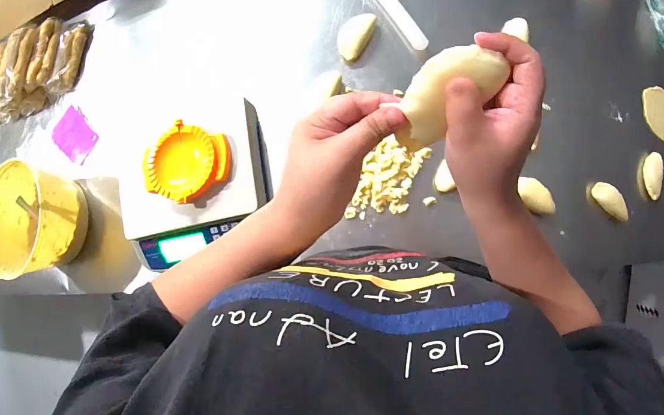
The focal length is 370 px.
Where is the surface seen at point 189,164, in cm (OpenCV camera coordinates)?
(-18.6, -6.1, 45.7)

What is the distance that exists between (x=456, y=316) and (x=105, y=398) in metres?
0.225

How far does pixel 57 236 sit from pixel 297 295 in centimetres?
49.1

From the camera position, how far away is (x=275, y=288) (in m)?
0.208

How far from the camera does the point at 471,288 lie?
0.724 feet

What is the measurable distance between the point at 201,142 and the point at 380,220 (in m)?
0.270

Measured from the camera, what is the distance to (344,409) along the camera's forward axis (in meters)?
0.154

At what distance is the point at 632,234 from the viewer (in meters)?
1.270

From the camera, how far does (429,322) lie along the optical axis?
0.203m

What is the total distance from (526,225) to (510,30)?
1.483ft

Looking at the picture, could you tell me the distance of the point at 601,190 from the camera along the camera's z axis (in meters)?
0.495

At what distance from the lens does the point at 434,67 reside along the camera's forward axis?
20.5 cm

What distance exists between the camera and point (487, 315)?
0.630 feet

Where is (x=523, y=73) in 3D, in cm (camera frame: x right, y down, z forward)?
(11.3, -8.5, 19.1)

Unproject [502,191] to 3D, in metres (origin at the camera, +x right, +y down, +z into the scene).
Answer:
(0.113, -0.014, 0.227)

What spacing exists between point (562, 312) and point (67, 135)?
792 mm

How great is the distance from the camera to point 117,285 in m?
0.612
